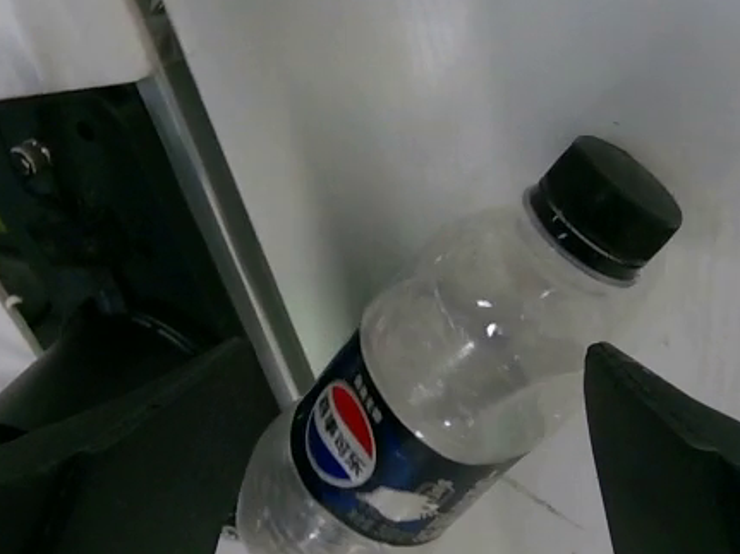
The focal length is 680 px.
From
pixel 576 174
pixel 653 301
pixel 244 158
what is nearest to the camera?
pixel 576 174

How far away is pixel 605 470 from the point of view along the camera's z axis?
0.126m

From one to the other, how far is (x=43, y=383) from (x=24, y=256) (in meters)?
0.064

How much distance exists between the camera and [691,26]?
13.1cm

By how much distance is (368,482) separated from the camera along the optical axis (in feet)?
0.548

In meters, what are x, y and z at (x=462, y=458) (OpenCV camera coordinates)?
(0.022, 0.042, 0.156)

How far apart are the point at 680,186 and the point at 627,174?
22 millimetres

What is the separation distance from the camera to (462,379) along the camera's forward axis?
0.489 feet

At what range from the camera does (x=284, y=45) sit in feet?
0.559

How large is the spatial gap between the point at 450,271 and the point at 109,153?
0.112 m

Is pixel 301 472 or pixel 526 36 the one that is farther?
pixel 301 472

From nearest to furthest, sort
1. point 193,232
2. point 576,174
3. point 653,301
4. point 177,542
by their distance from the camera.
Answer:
point 177,542 < point 576,174 < point 653,301 < point 193,232

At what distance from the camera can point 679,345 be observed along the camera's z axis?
17.8 centimetres

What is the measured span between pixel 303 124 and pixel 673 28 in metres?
0.095

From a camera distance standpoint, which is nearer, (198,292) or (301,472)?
(301,472)

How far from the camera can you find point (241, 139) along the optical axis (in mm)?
193

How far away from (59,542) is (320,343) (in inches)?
6.03

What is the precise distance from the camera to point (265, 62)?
175mm

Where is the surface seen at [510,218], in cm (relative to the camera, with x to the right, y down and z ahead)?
(3.4, -1.4, 15.9)

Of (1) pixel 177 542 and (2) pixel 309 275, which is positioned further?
(2) pixel 309 275

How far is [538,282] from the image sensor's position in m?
0.144

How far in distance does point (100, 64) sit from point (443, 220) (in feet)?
0.334

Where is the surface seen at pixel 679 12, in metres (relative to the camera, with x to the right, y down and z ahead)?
(0.063, -0.054, 0.131)
